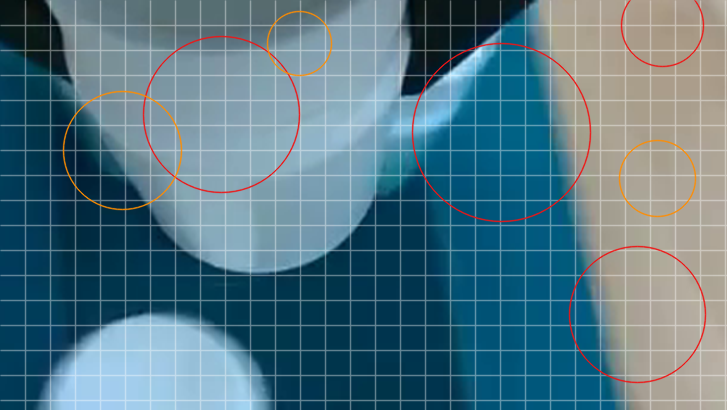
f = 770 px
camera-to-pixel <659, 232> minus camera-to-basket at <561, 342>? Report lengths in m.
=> 0.069 m
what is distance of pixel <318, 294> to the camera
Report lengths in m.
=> 0.215 m
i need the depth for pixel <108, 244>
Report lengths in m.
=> 0.209 m
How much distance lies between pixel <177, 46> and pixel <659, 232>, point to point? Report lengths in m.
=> 0.207 m
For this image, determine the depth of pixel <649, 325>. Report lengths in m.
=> 0.231 m
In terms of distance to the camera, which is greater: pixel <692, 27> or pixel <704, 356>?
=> pixel <692, 27>
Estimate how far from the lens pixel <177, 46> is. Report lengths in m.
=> 0.065 m
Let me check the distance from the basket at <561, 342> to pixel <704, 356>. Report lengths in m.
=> 0.083 m
